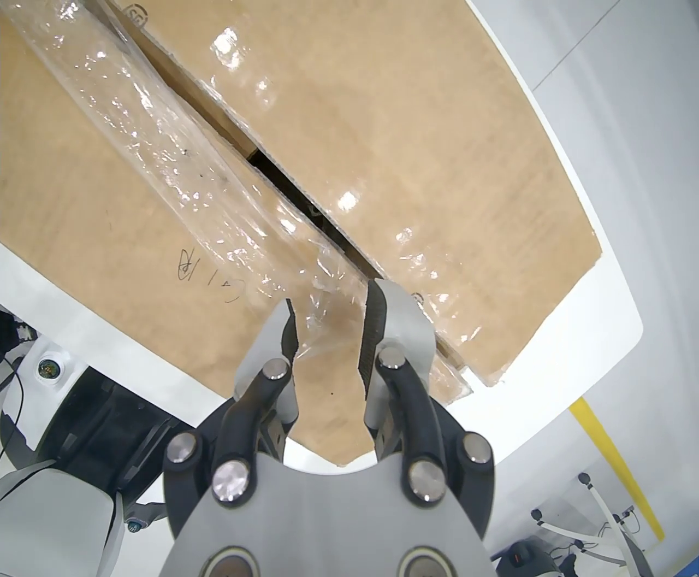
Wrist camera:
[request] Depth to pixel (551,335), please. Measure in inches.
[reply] around 15.5 in
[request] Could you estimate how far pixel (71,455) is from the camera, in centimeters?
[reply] around 55.4 cm
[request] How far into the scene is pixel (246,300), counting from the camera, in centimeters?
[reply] around 14.5 cm
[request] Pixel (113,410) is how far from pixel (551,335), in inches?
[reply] around 34.2 in
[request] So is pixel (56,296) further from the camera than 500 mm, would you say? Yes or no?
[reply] no
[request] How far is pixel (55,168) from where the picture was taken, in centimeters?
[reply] around 10.9 cm
